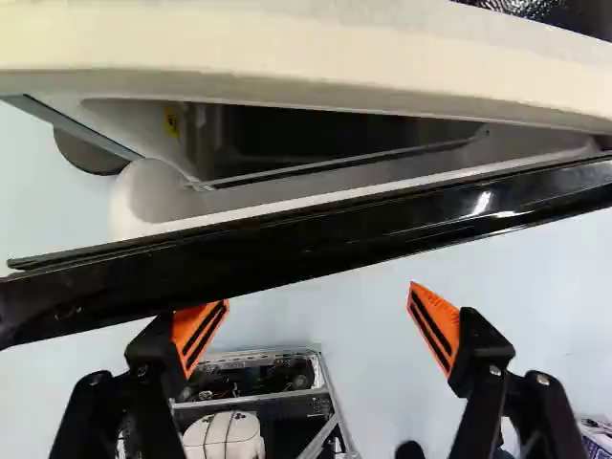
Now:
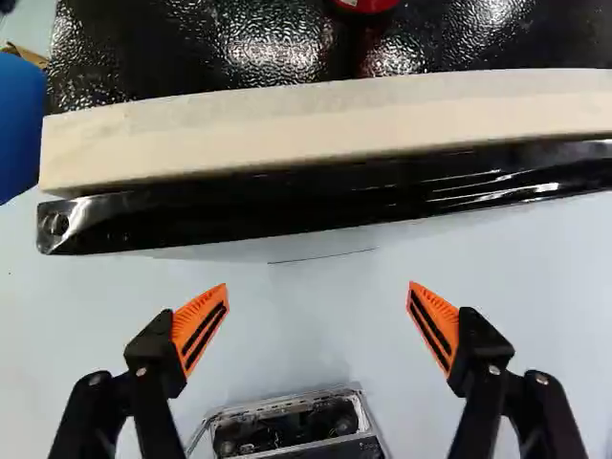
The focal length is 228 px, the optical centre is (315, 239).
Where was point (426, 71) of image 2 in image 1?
[464, 2]
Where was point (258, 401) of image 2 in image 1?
[221, 352]
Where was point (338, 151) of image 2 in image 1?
[346, 77]
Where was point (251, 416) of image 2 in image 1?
[213, 366]
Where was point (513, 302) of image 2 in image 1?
[472, 289]
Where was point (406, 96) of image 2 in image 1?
[438, 25]
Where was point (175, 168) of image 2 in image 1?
[127, 59]
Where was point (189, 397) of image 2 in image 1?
hidden
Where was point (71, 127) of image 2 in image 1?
out of view
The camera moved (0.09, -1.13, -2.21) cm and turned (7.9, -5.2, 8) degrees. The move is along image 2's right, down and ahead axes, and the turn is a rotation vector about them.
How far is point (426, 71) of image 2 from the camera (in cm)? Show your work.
Match in image 1: (464, 2)
Lens distortion: too large to triangulate
Depth ≈ 15.8 cm
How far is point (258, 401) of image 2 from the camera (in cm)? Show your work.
Match in image 1: (221, 352)
Lens distortion: small
Corrected for the turn = (221, 352) rotated by (-7.9, 5.2, -8) degrees = (257, 402)
Parallax in x = 257 − 258 = -1 px, too small to triangulate
Depth ≈ 84.9 cm
